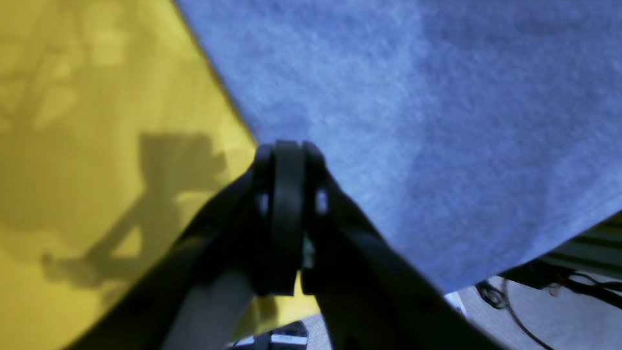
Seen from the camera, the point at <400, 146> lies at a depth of 23.1 centimetres.
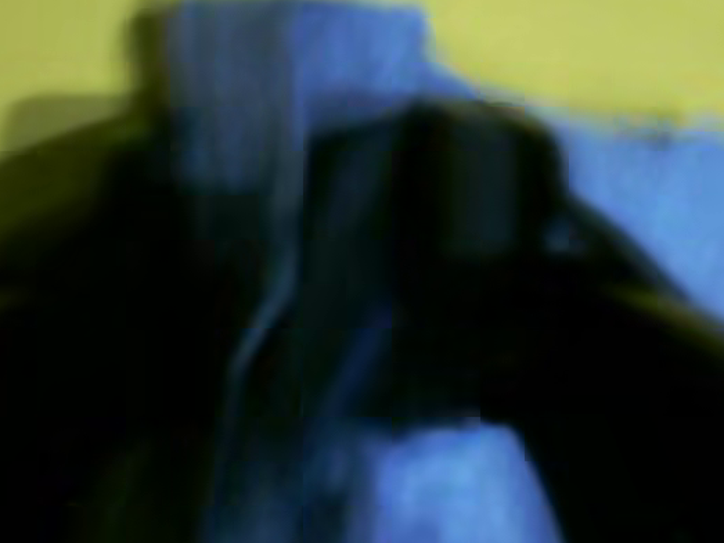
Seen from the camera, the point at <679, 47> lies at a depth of 16.8 centimetres.
